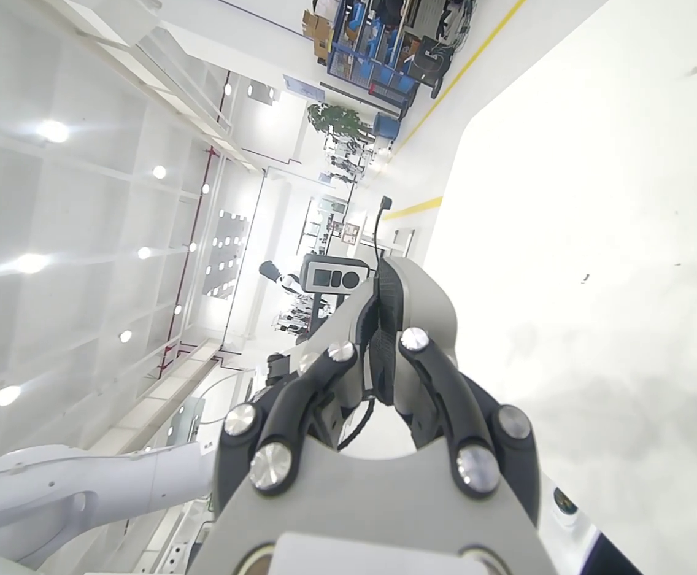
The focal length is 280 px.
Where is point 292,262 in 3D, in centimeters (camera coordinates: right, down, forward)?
(-139.5, -66.4, 728.7)

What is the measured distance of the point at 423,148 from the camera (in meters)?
3.262

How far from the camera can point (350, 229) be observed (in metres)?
2.890

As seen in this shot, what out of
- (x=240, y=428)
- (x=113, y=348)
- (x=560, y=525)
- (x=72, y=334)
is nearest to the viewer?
(x=240, y=428)

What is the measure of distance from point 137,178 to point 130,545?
6.014 m

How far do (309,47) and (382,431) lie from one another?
5.374 meters

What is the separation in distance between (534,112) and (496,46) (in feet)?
8.122

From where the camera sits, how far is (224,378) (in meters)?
7.221

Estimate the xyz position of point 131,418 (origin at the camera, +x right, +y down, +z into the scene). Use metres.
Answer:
(-4.213, 2.562, 6.110)

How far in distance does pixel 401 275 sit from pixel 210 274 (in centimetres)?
826.6

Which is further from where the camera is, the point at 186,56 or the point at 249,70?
the point at 186,56

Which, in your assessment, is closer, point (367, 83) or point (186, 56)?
point (367, 83)

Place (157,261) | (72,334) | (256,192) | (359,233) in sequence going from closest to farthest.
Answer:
(359,233) < (72,334) < (157,261) < (256,192)

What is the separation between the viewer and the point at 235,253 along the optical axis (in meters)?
7.472

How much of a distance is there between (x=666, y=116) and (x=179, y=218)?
7972 millimetres

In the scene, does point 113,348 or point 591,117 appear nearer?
point 591,117

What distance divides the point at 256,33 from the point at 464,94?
3.606m

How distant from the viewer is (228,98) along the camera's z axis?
6566mm

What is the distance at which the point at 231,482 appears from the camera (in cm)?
6.6

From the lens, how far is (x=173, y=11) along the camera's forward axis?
13.315 ft

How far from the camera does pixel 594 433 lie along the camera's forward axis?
236 mm

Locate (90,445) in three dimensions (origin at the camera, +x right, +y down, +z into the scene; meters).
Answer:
(-4.522, 2.775, 5.602)

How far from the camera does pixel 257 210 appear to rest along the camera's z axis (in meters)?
7.157
